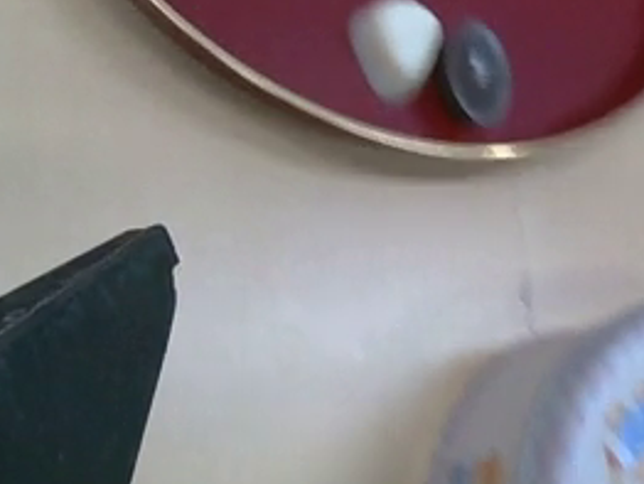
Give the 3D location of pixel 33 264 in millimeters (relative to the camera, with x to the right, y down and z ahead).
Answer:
(-78, 5, 283)

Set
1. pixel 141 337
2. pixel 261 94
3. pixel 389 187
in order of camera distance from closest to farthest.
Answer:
pixel 141 337 < pixel 261 94 < pixel 389 187

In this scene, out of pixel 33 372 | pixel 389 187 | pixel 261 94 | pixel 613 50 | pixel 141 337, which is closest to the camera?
pixel 33 372

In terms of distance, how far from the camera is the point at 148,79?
30.6cm

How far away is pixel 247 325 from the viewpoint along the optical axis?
0.30 m

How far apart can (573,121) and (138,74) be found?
0.16 metres

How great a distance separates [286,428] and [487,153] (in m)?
0.11

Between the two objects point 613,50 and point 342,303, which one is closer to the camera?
point 342,303

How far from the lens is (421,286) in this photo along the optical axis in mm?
328

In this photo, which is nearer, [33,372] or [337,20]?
[33,372]

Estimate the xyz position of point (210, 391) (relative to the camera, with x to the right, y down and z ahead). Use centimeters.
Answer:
(-3.1, 4.3, 29.4)

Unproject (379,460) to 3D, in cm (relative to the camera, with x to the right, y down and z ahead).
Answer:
(1.9, 6.8, 31.0)

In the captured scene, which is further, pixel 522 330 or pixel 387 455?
pixel 522 330

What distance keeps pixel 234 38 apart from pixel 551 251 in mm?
139

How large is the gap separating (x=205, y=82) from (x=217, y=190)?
3.6cm

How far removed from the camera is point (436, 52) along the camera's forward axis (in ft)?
1.09

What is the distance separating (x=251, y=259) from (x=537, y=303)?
10.7 cm

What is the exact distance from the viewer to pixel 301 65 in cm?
32.2

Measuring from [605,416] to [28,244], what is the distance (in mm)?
167

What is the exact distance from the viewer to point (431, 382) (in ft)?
1.06

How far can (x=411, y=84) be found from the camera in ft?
1.07

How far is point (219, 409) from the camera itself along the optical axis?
29.5 centimetres

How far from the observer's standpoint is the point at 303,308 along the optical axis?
0.31 metres
